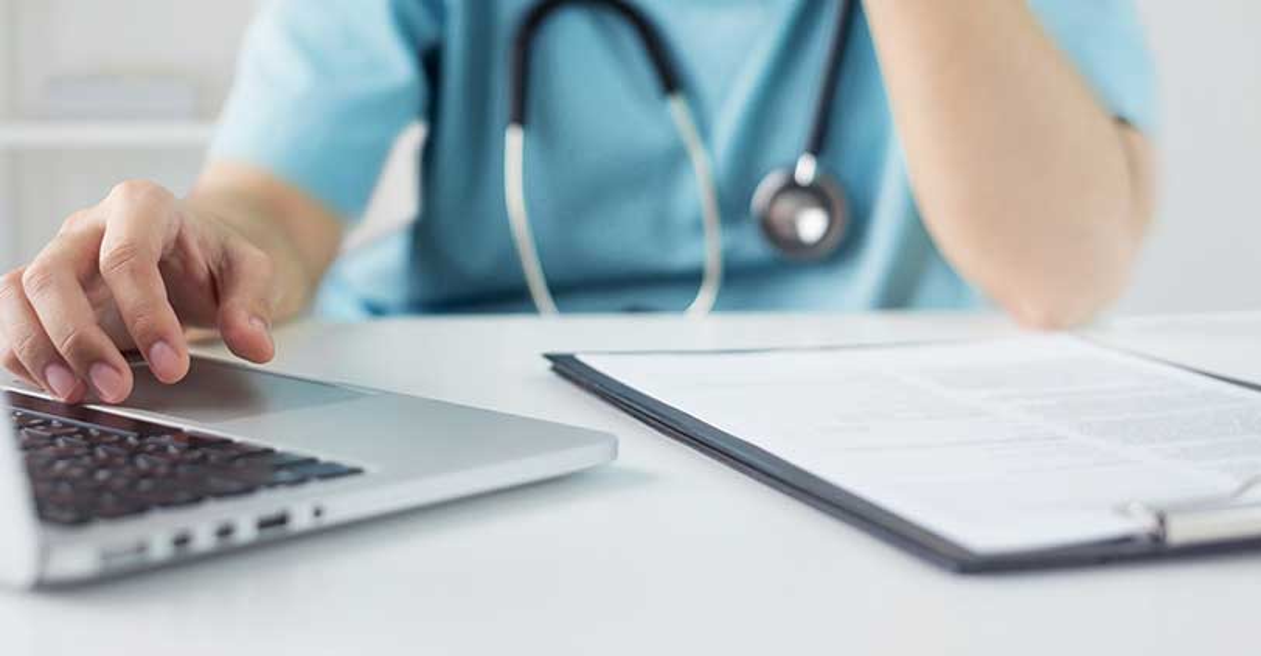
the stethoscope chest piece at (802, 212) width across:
4.7 cm
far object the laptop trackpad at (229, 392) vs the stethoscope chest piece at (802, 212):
the stethoscope chest piece
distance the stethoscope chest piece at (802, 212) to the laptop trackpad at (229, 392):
48.1 cm
